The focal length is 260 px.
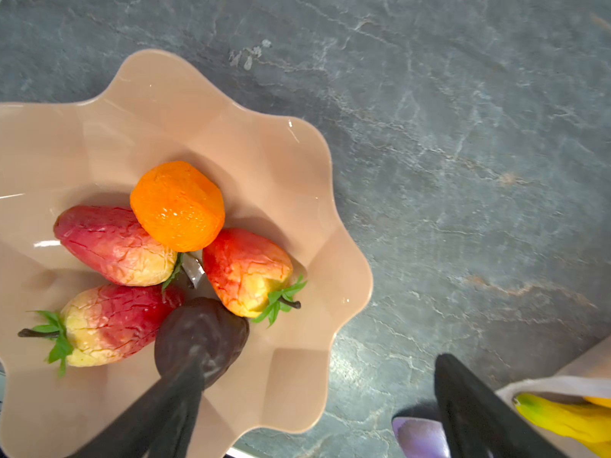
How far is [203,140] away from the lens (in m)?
0.186

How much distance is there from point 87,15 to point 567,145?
1.454ft

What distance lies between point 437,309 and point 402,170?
136mm

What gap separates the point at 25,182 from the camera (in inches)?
6.48

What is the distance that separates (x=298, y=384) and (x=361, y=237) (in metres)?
0.125

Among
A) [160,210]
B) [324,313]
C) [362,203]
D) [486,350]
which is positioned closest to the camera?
[160,210]

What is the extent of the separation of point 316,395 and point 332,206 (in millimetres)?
123

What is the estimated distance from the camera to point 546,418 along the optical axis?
0.869ft

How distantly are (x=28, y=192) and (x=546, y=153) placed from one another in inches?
17.06

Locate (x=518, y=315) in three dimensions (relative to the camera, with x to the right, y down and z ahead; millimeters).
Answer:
(230, 87, 273)

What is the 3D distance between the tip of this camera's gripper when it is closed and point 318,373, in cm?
10.1

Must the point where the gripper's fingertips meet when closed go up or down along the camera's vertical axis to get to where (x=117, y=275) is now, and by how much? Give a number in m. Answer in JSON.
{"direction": "up", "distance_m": 0.022}

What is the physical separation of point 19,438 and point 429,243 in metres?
0.321

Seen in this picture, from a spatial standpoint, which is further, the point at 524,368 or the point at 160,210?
the point at 524,368

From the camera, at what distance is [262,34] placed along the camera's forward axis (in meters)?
0.210

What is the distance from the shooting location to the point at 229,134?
178 mm

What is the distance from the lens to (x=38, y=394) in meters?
0.169

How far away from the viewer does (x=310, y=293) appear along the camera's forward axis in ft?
0.641

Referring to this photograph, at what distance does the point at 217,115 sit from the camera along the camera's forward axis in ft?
0.551

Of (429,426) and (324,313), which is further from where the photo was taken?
(429,426)

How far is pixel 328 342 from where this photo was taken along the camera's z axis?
185 mm

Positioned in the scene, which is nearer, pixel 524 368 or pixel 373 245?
pixel 373 245

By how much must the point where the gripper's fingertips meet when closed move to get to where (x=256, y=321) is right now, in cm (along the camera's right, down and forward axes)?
(-3.9, 1.5, 10.1)

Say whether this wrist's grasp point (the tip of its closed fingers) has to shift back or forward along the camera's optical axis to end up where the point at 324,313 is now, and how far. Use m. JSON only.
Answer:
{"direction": "forward", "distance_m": 0.093}

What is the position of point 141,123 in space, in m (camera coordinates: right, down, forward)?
(-0.109, -0.066, 0.173)

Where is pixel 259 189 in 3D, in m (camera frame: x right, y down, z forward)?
(-0.036, -0.029, 0.204)

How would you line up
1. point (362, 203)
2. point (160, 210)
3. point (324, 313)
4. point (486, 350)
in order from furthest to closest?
point (486, 350), point (362, 203), point (324, 313), point (160, 210)
